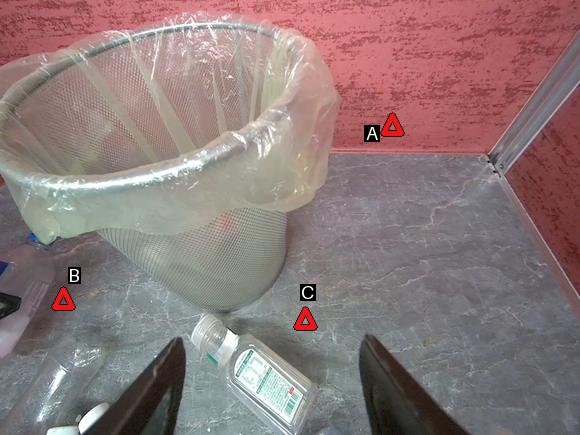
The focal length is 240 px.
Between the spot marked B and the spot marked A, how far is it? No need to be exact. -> 69 cm.
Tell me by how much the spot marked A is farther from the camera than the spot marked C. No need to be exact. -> 18 cm.
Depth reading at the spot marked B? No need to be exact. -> 38 cm.
